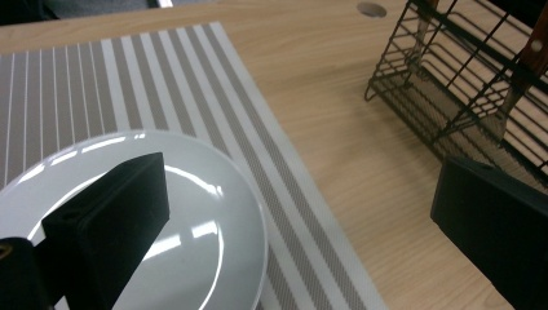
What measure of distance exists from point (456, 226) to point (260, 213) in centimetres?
15.1

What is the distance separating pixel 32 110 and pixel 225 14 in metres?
0.264

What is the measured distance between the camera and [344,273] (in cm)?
21.4

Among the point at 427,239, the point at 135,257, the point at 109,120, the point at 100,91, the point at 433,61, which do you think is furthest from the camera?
the point at 433,61

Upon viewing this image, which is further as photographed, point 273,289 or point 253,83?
point 253,83

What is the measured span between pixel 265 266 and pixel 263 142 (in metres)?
0.122

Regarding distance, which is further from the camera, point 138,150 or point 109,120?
point 109,120

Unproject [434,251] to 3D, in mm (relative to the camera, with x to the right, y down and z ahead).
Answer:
(134, 80, 231)

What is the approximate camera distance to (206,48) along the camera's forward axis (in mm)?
353

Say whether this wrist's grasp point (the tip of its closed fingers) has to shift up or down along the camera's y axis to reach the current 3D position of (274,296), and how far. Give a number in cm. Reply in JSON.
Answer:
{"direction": "down", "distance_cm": 9.3}

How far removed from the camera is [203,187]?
0.237 m

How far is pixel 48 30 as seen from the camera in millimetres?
344

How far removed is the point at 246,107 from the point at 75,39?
23.4cm

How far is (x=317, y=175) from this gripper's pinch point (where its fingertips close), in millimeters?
152

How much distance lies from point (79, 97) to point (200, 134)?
13.5cm

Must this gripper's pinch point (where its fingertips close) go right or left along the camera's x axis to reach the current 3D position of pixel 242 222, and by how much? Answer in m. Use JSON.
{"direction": "left", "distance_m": 0.034}

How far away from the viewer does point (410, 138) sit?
0.300 meters

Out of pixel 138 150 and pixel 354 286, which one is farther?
pixel 138 150

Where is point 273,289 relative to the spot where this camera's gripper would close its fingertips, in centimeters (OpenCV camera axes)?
(-1.0, 9.0, 8.9)

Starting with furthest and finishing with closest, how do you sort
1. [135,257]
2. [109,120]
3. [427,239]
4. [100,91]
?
[100,91]
[109,120]
[427,239]
[135,257]

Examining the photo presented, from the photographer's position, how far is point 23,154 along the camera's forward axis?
0.243m

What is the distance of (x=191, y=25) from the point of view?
380mm

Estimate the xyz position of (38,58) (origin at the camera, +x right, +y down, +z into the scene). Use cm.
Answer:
(-26.5, -10.9, 31.3)

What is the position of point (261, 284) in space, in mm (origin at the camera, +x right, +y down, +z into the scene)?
(-8, 86, 187)

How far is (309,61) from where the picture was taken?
0.359 m

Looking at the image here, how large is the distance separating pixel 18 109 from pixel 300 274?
306 mm

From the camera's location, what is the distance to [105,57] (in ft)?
1.065
